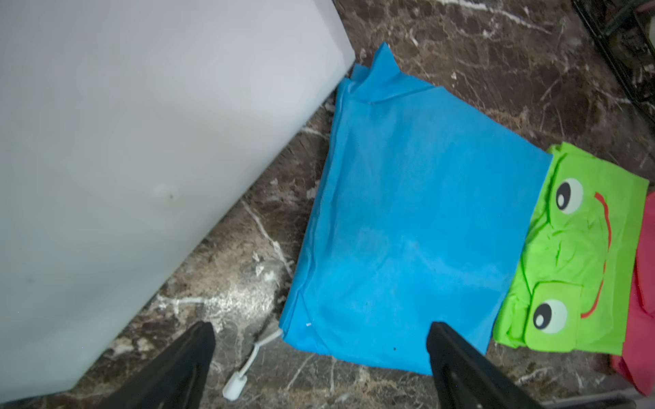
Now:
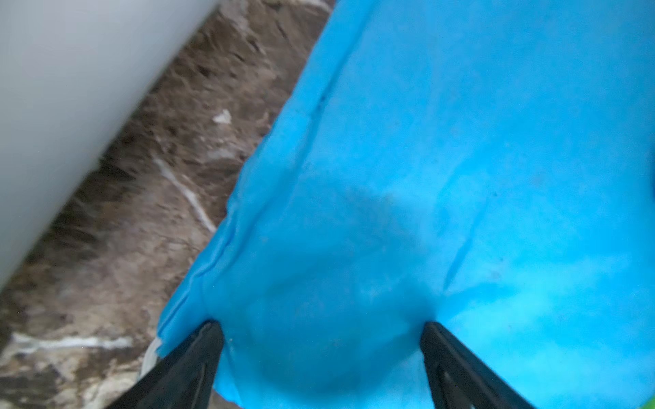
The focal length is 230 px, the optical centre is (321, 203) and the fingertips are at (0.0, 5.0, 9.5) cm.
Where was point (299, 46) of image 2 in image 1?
[309, 150]
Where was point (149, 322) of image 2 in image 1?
[229, 288]
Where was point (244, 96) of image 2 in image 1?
[284, 172]
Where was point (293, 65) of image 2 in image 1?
[306, 159]
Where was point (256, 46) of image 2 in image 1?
[290, 150]
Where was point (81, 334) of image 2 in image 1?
[193, 295]
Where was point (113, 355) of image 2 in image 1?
[208, 308]
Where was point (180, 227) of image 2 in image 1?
[250, 234]
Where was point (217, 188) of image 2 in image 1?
[269, 215]
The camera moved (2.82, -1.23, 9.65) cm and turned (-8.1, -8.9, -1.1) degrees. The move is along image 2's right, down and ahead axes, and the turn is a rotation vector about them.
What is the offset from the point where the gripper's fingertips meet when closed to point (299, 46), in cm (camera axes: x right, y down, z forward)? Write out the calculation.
In image 1: (309, 150)
Lens distortion: small
With the camera's turn undone = (309, 150) rotated by (8.1, 8.9, 1.1) degrees = (347, 114)
Shift in y = 114 - 46 = 68 px
Pixels from centre = 114 - 203 = -89 px
Depth = (focal length * move down - pixels from centre * move ahead) / shift = (230 * (-1.23) - (-89) * 9.65) / 68 = (-282.9 - (-858.85)) / 68 = 575.95 / 68 = 8.5 cm
Right of the camera: about -0.8 cm
Down from the camera: about -5.4 cm
From the fingertips = (right, down, depth) - fingertips = (-0.8, -5.4, 8.5) - (0.0, 5.0, 9.5) = (-0.8, -10.4, -1.0) cm
Between the fingers? no
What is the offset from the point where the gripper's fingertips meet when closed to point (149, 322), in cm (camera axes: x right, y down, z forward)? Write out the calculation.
In image 1: (229, 288)
Lens distortion: small
With the camera's turn undone = (229, 288) rotated by (8.1, 8.9, 1.1) degrees = (270, 248)
Shift in x = 270 - 149 = 121 px
Pixels from centre = 270 - 321 = -51 px
Depth = (focal length * move right - pixels from centre * move ahead) / shift = (230 * 2.82 - (-51) * 9.65) / 121 = (648.6 - (-492.15)) / 121 = 1140.75 / 121 = 9.4 cm
Right of the camera: about -7.1 cm
Down from the camera: about 4.6 cm
From the fingertips = (right, down, depth) - fingertips = (-7.1, 4.6, 9.4) - (0.0, 5.0, 9.5) = (-7.1, -0.4, -0.1) cm
Between the fingers? no
